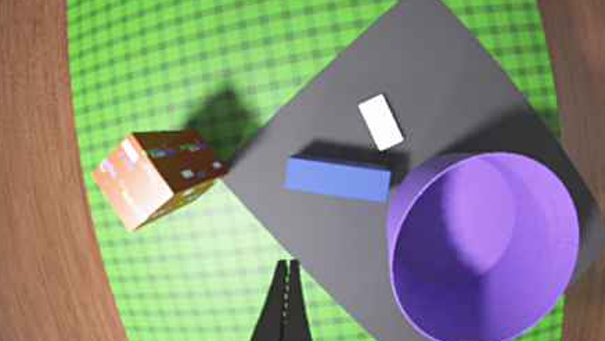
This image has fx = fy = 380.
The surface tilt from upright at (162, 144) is 0 deg.
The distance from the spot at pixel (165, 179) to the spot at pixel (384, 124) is 272 millimeters.
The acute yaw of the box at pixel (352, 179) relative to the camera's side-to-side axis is 7 deg.
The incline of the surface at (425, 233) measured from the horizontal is 0 deg.
